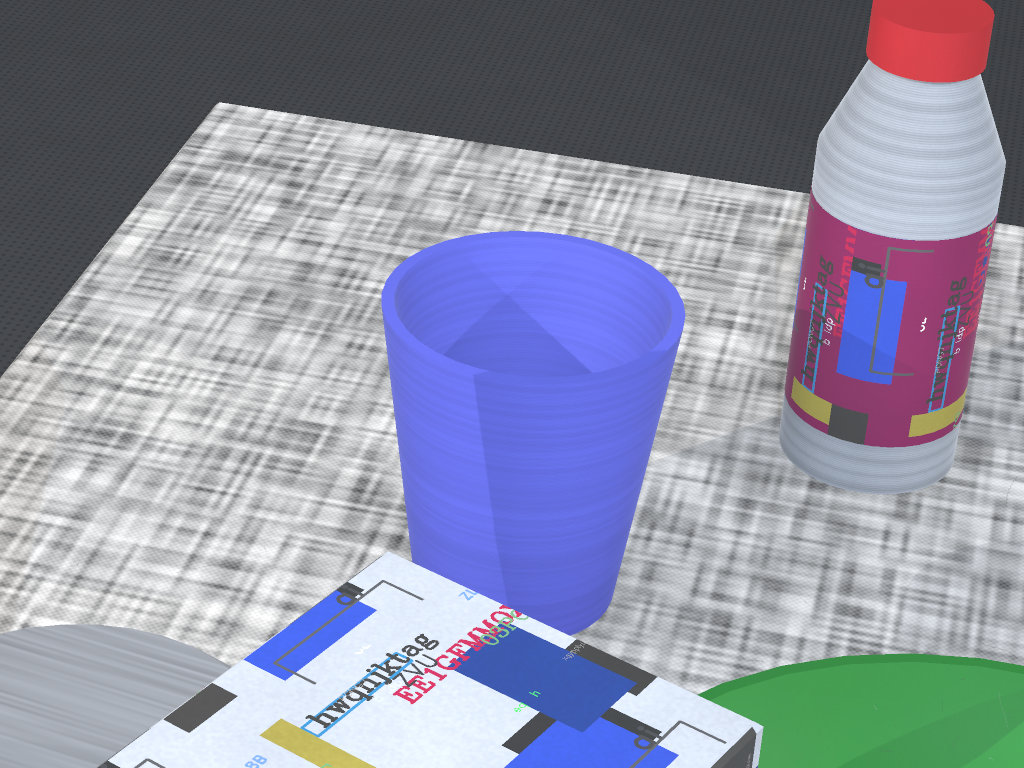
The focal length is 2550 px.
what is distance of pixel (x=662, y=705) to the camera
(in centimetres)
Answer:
about 35.0 cm
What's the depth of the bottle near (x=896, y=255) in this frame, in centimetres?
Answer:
about 64.0 cm
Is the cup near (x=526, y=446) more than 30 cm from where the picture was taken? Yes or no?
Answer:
yes
